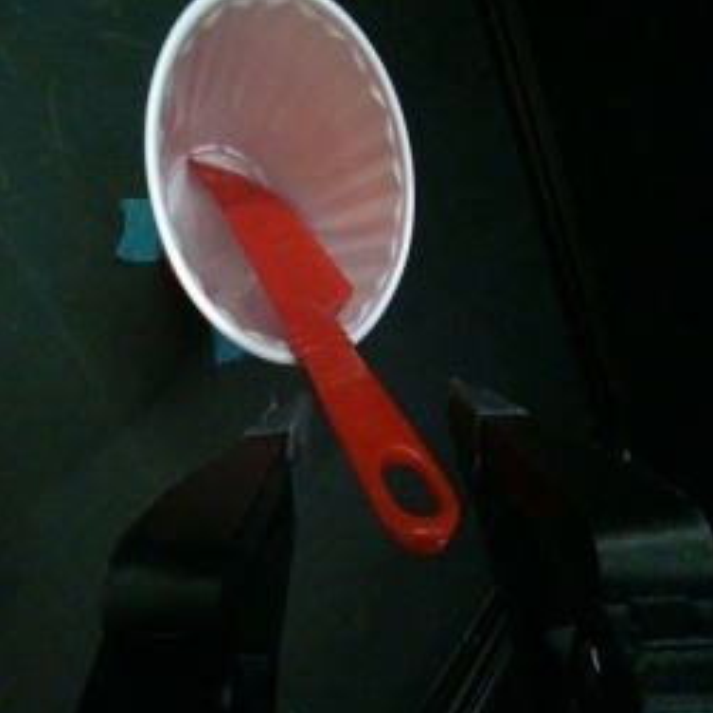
The depth of the red knife near (316, 333) is 15.6 cm.
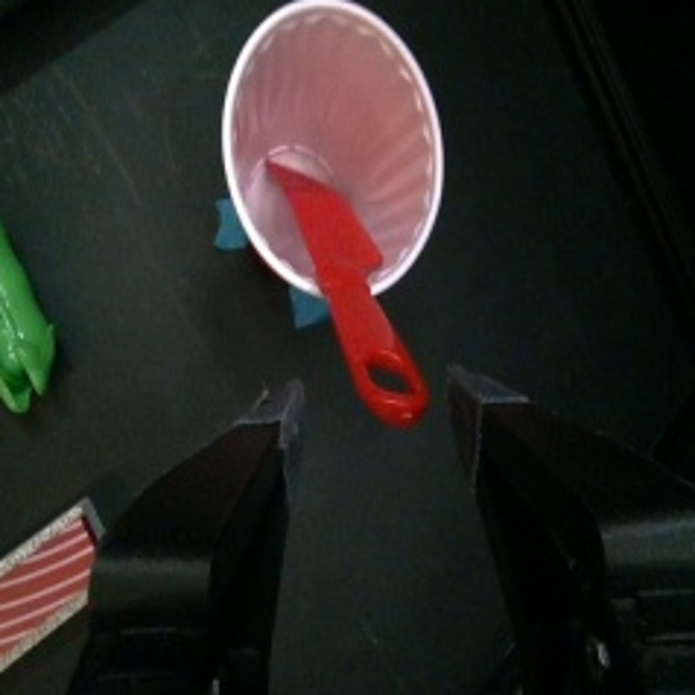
The depth of the red cup near (343, 153) is 28.1 cm.
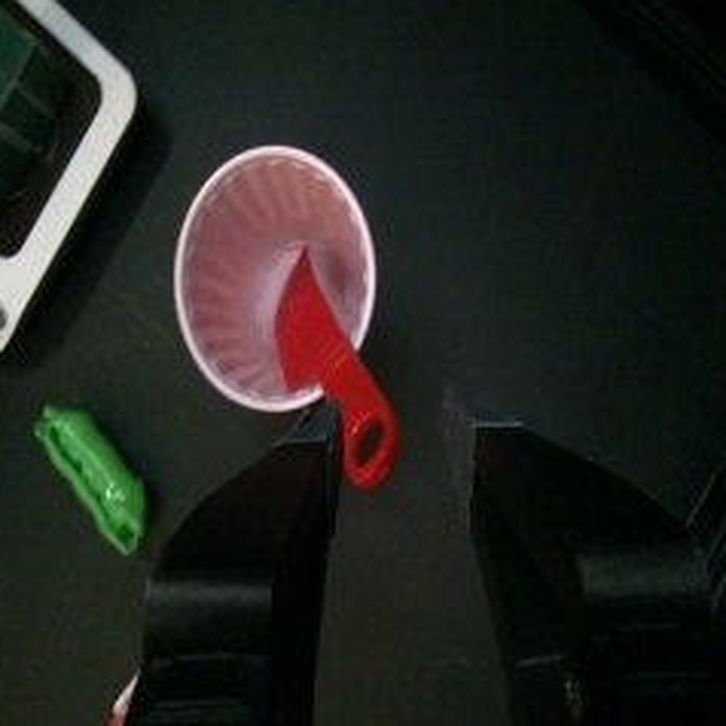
The depth of the red cup near (276, 279) is 34.3 cm.
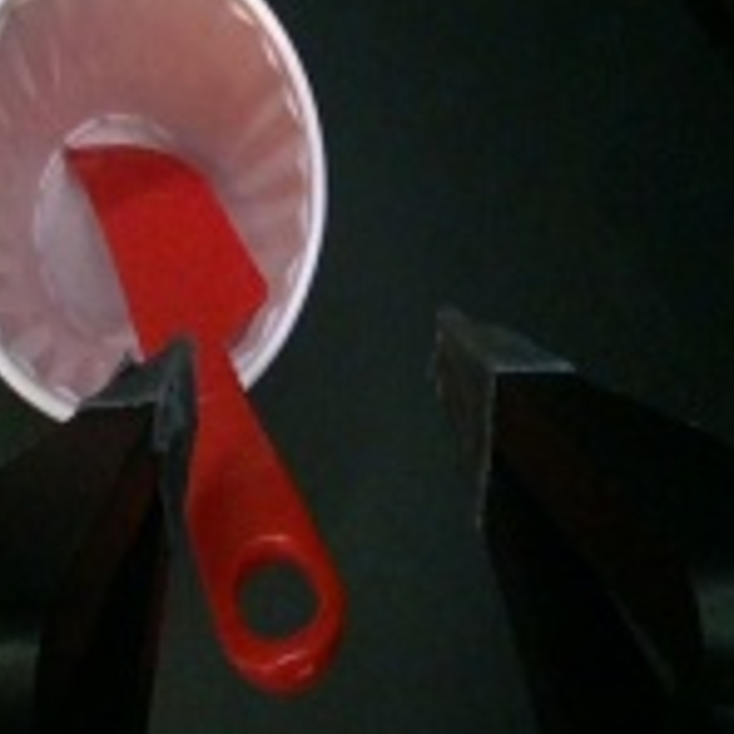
The depth of the red cup near (141, 47) is 23.6 cm.
